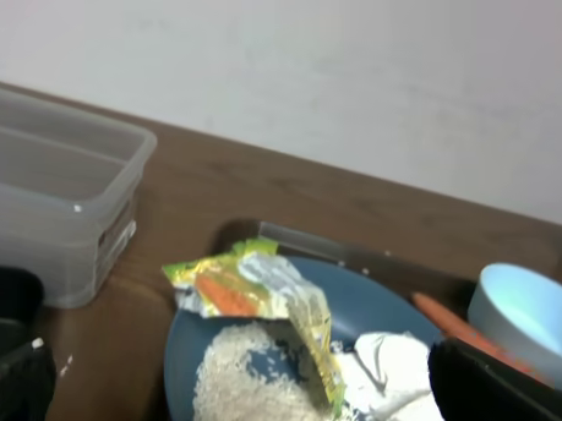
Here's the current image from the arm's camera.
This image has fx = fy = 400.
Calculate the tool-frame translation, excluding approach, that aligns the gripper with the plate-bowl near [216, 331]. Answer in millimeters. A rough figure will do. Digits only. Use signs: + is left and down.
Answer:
20, 122
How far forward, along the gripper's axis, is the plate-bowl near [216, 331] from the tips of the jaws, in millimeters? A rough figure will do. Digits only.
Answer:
148
